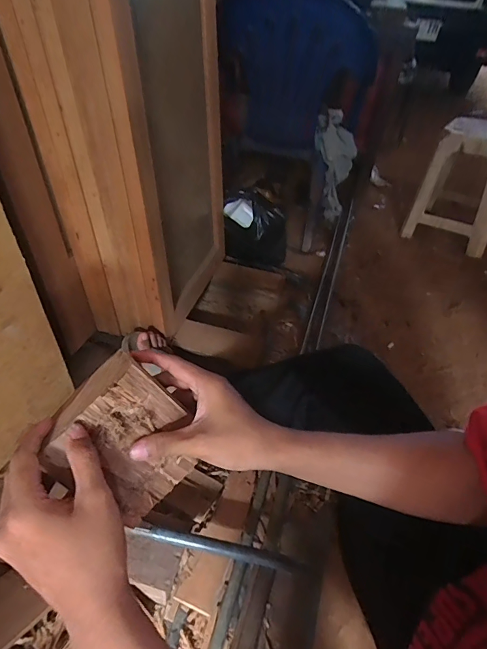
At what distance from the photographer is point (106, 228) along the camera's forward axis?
853 millimetres

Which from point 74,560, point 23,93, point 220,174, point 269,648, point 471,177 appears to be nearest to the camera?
point 74,560

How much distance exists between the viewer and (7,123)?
2.422ft

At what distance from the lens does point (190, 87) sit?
107.1 centimetres

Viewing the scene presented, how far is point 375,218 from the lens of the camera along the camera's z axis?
6.217ft

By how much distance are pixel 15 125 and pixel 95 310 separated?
449mm

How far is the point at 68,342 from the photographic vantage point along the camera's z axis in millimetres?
1044

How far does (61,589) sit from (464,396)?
106.3 centimetres

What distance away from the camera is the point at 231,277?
4.376ft

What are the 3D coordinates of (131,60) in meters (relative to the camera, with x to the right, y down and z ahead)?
(-0.196, -0.463, 0.668)

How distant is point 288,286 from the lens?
1355 mm

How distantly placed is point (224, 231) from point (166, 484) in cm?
108.0

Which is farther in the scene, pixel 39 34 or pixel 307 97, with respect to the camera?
pixel 307 97

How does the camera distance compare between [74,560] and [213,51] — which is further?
[213,51]

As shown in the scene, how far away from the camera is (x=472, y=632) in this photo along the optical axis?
35.7 centimetres

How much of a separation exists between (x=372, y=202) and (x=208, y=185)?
1.024 meters

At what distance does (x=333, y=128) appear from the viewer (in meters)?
1.396

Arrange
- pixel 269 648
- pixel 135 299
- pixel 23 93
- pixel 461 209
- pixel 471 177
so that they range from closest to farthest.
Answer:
pixel 269 648 < pixel 23 93 < pixel 135 299 < pixel 471 177 < pixel 461 209

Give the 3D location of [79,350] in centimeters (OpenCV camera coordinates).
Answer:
(-46.9, 7.4, 108.8)

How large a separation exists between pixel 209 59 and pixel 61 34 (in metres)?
0.589

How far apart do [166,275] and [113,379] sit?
2.164 ft

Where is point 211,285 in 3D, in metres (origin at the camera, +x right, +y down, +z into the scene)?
(-0.109, -0.134, 1.316)

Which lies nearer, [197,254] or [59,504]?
[59,504]
